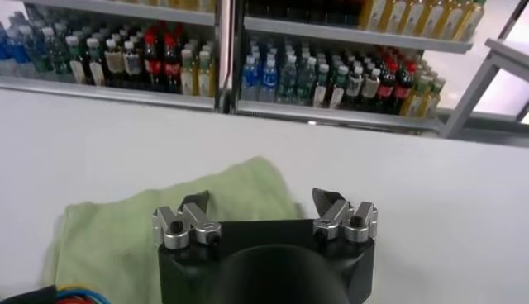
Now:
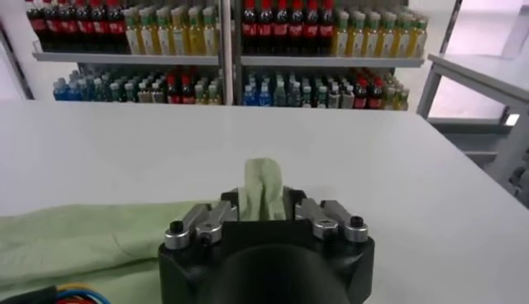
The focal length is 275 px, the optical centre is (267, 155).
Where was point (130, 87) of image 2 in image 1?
[94, 45]
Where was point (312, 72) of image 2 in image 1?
[328, 44]
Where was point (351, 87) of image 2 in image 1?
[378, 72]
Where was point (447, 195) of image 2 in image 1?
out of view
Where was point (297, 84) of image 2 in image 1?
[313, 61]
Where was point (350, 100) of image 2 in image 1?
[373, 86]
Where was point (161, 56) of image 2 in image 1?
[138, 5]
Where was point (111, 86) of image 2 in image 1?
[69, 40]
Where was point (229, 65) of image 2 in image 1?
[227, 28]
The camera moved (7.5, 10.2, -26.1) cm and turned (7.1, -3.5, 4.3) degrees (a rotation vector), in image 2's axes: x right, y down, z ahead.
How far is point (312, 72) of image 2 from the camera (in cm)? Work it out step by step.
Match in image 1: (328, 44)
Lens distortion: small
Corrected for the turn = (328, 44) rotated by (-7.1, 3.5, -4.3) degrees = (336, 76)
Shift in x = 336 - 312 = 24 px
Pixels from centre = 336 - 267 = 69 px
Depth = (focal length × move right - pixels from centre × move ahead) / shift = (275 × 7.5 - 69 × (-26.1)) / 24 = (2062.5 - (-1800.9)) / 24 = 3863.4 / 24 = 161.0 cm
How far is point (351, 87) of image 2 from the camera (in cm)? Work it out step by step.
Match in image 1: (378, 72)
Lens distortion: small
Corrected for the turn = (378, 72) rotated by (-7.1, 3.5, -4.3) degrees = (389, 98)
Shift in x = 389 - 351 = 38 px
Pixels from centre = 389 - 267 = 122 px
Depth = (focal length × move right - pixels from centre × move ahead) / shift = (275 × 7.5 - 122 × (-26.1)) / 38 = (2062.5 - (-3184.2)) / 38 = 5246.7 / 38 = 138.1 cm
